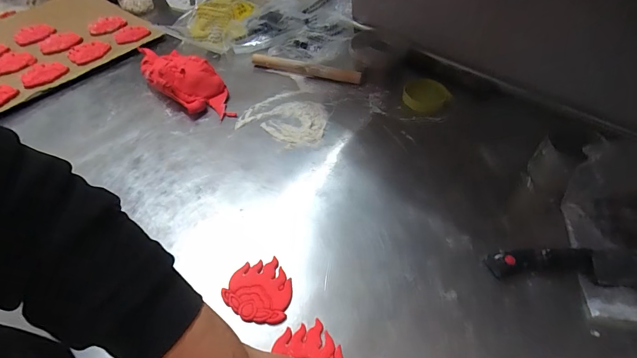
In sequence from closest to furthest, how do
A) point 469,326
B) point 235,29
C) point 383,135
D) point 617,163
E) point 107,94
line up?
point 469,326
point 617,163
point 383,135
point 107,94
point 235,29

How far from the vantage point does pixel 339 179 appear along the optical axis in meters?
0.552

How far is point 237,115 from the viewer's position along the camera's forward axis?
64.3 centimetres

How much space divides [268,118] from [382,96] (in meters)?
0.235

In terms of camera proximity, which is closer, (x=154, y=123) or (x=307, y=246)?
(x=307, y=246)

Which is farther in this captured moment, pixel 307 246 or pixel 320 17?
pixel 320 17

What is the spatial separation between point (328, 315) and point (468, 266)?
0.197m

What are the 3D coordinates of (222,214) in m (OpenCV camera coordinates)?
(-0.144, 0.053, 0.517)

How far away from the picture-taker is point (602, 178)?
0.474 m

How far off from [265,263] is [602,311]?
414 mm

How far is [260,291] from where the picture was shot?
0.427 metres

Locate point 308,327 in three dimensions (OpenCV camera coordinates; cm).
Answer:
(-1.2, 17.7, 40.8)

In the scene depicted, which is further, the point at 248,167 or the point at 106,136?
the point at 106,136

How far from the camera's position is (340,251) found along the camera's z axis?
46.9 centimetres

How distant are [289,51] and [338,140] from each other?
286 mm

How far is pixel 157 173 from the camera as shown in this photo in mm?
559

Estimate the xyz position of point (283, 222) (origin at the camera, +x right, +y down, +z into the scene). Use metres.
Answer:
(-0.051, 0.064, 0.499)

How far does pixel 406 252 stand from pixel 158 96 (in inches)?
22.42

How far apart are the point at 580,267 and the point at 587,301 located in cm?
4.2

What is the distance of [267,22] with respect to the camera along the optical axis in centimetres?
76.9

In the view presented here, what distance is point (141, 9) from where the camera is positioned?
2.992 ft

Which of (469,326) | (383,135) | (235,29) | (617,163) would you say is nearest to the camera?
(469,326)

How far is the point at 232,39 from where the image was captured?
77.9cm
